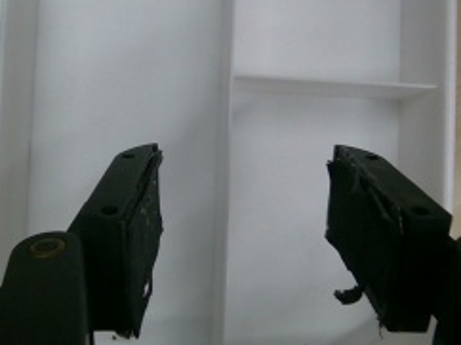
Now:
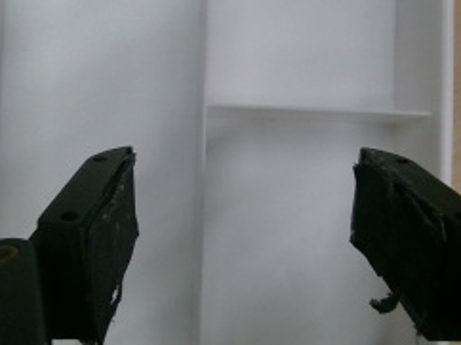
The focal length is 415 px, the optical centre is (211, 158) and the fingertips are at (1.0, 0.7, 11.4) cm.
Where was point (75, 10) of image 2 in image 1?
out of view
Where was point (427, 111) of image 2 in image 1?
[432, 84]
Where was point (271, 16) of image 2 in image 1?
out of view
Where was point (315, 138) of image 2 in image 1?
[327, 112]
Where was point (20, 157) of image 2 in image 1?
[54, 136]
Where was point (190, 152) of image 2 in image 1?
[214, 130]
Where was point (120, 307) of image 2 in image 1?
[151, 301]
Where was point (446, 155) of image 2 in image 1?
[450, 125]
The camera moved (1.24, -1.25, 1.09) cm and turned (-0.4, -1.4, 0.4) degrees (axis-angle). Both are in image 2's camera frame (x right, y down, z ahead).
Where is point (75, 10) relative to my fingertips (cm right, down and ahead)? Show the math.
In image 1: out of view, so can't triangulate
Estimated depth ~ 15.3 cm
Right of the camera = (x - centre x) * depth / focal length = (75 - 211) * 15.3 / 415 = -5.0 cm
Down from the camera = (y - centre y) * depth / focal length = (10 - 158) * 15.3 / 415 = -5.5 cm
Offset = (right, down, depth) - fingertips = (-5.0, -5.5, 15.3) - (1.0, 0.7, 11.4) = (-6.0, -6.2, 3.9) cm
Between the fingers? no
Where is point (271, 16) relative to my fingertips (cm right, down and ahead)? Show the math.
In image 1: out of view, so can't triangulate
Estimated depth ~ 15.8 cm
Right of the camera = (x - centre x) * depth / focal length = (271 - 211) * 15.8 / 415 = 2.3 cm
Down from the camera = (y - centre y) * depth / focal length = (16 - 158) * 15.8 / 415 = -5.4 cm
Offset = (right, down, depth) - fingertips = (2.3, -5.4, 15.8) - (1.0, 0.7, 11.4) = (1.3, -6.1, 4.4) cm
Between the fingers? no
